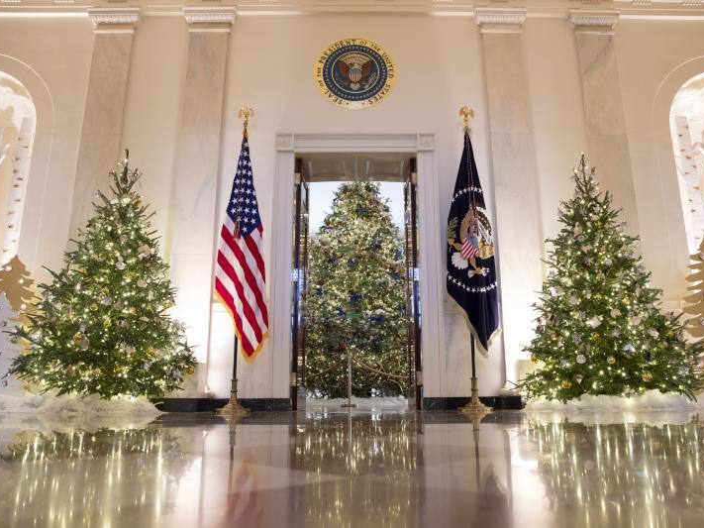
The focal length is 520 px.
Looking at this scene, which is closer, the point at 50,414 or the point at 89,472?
the point at 89,472

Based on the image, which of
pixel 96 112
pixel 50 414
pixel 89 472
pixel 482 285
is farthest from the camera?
pixel 96 112

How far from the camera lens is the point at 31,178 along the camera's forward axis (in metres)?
8.04

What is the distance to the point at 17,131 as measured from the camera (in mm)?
9038

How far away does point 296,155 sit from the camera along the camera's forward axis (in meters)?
8.06

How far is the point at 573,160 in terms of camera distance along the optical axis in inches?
314

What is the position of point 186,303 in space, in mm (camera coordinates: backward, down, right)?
(-7363, 554, -2312)

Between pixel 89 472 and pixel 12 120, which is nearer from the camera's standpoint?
pixel 89 472

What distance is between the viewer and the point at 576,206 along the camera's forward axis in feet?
20.7

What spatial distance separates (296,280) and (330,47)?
12.6ft

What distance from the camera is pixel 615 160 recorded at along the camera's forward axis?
7.86 m

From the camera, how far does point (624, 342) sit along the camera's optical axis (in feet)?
17.9

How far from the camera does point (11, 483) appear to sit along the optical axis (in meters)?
1.22

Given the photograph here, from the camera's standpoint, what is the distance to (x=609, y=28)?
8.42 m

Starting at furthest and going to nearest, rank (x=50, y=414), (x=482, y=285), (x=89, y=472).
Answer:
1. (x=482, y=285)
2. (x=50, y=414)
3. (x=89, y=472)

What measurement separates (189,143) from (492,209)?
4706 mm

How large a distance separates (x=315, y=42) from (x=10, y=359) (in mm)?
6250

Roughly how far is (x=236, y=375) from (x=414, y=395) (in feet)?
8.28

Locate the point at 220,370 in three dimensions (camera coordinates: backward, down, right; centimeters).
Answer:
(-719, 147, -180)

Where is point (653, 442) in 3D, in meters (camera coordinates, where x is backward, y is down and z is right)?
(-2.04, 0.71, 1.20)

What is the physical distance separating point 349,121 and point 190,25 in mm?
3087

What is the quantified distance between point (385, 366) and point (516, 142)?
20.9 feet

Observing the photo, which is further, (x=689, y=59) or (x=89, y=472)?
(x=689, y=59)
